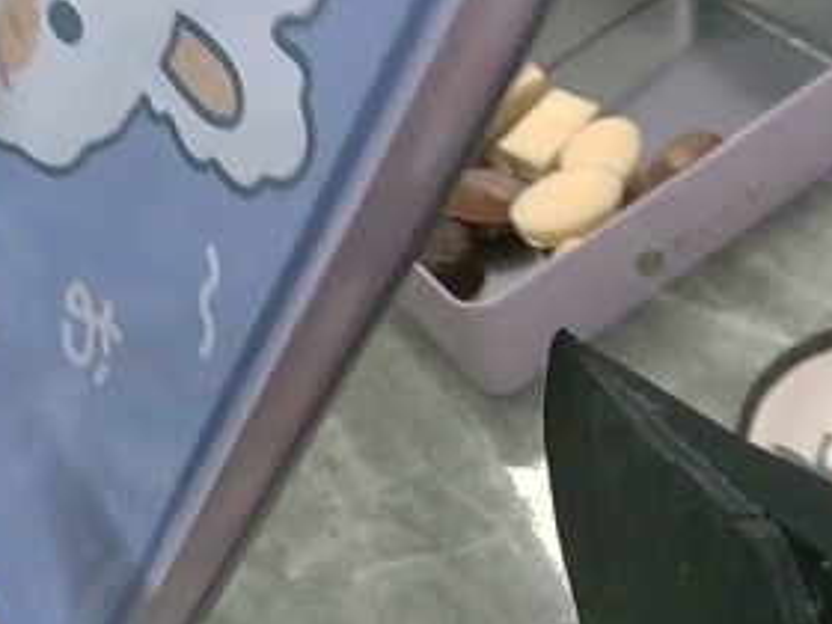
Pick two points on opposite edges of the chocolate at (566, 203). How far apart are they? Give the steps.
Physical size ~ 3.9 cm
Opposite edges: (517, 233), (611, 176)
Apparent size = sqrt((611 - 517)**2 + (233 - 176)**2) = 110 px
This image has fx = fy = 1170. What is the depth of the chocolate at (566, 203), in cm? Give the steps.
Depth = focal length * physical size / apparent size = 1170 * 3.9 / 110 = 41.5 cm
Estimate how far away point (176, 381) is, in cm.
14.1
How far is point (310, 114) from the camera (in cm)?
12.2
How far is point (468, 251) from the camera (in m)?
0.418
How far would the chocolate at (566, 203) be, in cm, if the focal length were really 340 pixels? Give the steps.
Depth = focal length * physical size / apparent size = 340 * 3.9 / 110 = 12.1 cm
